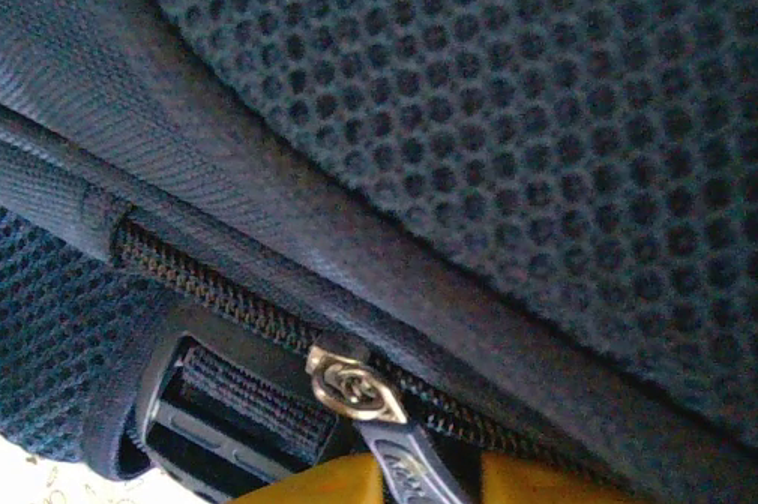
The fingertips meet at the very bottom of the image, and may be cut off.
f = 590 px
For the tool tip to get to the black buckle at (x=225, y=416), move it 33 millimeters left, 8 millimeters up and 6 millimeters forward.
